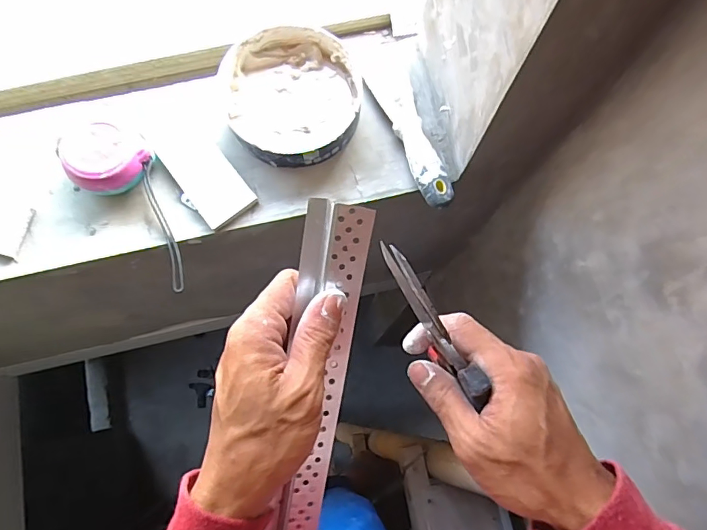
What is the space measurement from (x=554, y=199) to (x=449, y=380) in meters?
0.284

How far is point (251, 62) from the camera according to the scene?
529 millimetres

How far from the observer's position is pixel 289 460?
0.782 ft

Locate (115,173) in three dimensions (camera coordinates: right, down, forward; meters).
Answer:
(-0.233, -0.089, 0.464)

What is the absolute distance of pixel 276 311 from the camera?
0.846 feet

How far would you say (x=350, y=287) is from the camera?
0.894 feet

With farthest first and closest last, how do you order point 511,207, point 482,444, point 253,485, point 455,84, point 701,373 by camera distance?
point 511,207 > point 455,84 > point 701,373 > point 482,444 > point 253,485

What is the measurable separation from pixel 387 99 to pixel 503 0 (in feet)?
0.662

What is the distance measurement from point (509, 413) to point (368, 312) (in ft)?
3.438

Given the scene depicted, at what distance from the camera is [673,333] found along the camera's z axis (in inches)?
13.76

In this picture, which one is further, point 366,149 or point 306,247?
point 366,149

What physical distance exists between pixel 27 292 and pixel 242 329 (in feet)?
1.473

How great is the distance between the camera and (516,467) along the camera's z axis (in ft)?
0.816

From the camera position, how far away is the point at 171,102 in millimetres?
510

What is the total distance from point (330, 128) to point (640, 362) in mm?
355

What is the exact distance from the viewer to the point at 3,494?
3.371 ft

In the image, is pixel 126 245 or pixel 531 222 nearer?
pixel 126 245

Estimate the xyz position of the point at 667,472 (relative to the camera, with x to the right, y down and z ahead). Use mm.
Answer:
(261, 173, 394)

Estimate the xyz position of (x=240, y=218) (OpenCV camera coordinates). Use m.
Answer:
(-0.118, -0.048, 0.493)

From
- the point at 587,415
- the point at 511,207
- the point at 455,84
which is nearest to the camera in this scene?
the point at 455,84

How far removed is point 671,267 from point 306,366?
27.1 cm

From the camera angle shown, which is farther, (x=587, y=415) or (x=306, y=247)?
(x=587, y=415)

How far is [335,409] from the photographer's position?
29.0 centimetres
